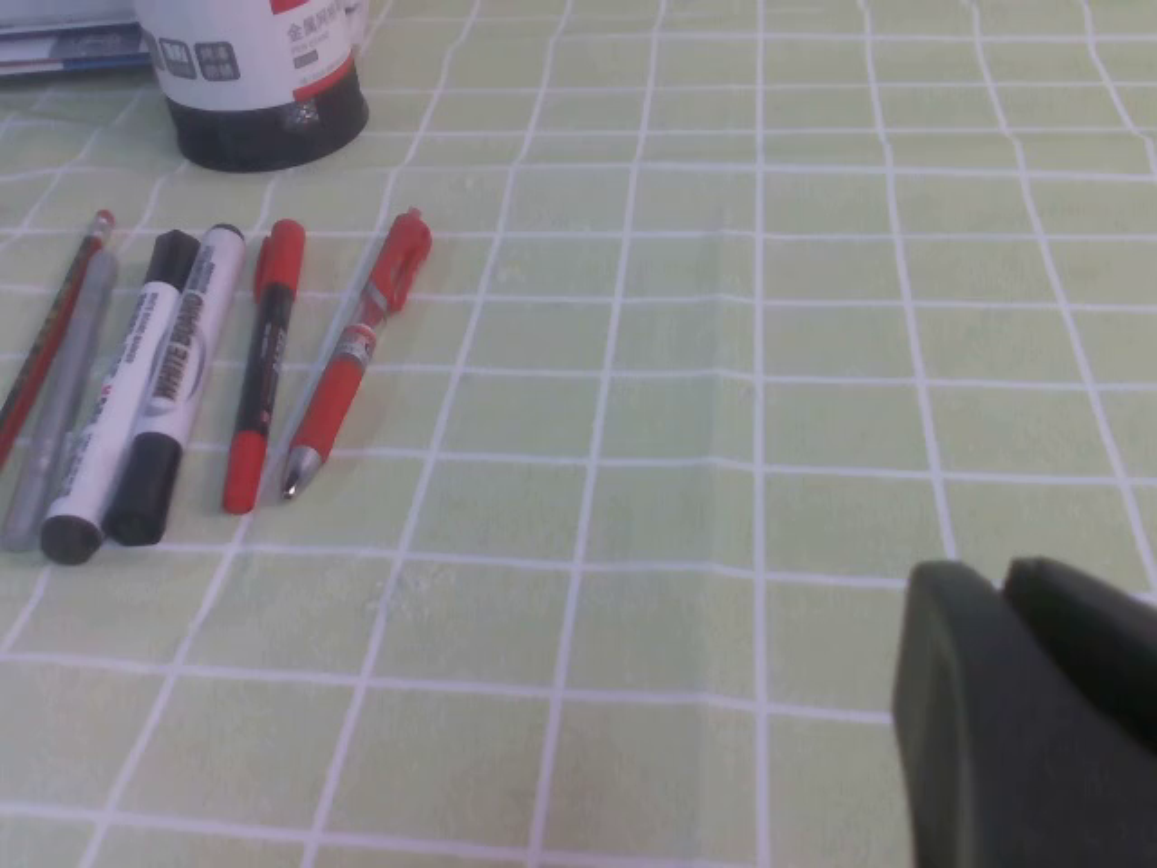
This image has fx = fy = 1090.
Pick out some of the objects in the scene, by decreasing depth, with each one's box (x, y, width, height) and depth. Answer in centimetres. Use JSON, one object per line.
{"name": "book", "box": [0, 22, 150, 54], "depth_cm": 51.4}
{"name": "white black bottle", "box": [136, 0, 233, 172], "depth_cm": 43.1}
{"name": "red retractable pen", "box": [222, 221, 84, 294], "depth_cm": 38.6}
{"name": "red pencil", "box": [0, 210, 116, 260], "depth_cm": 38.3}
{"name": "red retractable pen", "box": [282, 210, 150, 289], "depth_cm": 36.8}
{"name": "gray pen", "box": [0, 250, 118, 302], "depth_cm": 31.2}
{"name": "white black marker", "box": [103, 224, 143, 322], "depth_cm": 29.7}
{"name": "white black marker", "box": [40, 231, 159, 333], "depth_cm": 29.5}

